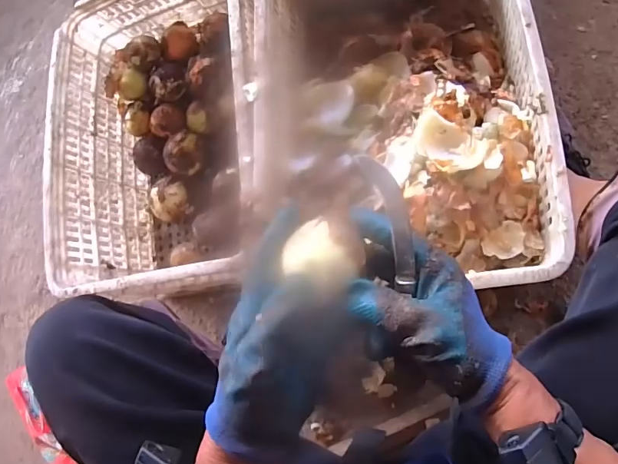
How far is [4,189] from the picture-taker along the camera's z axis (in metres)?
1.027

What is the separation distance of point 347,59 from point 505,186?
32.1cm

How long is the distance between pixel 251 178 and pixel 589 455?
0.441 m

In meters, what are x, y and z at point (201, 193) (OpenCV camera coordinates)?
(-0.198, -0.073, 0.861)

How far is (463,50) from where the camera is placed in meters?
0.637

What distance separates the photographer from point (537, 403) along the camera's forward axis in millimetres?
277

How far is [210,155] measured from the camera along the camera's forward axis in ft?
2.814

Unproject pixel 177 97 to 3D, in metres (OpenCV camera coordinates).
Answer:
(-0.236, -0.247, 0.813)

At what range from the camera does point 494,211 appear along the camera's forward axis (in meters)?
0.511

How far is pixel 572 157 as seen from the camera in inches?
23.43

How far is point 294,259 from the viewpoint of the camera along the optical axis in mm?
314

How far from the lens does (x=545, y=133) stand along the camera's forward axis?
0.444 meters

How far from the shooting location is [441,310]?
0.291 meters

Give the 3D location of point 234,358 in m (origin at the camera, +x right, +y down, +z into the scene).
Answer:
(-0.048, 0.080, 0.293)

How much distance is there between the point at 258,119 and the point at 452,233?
0.260 meters

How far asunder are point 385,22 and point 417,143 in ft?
0.919
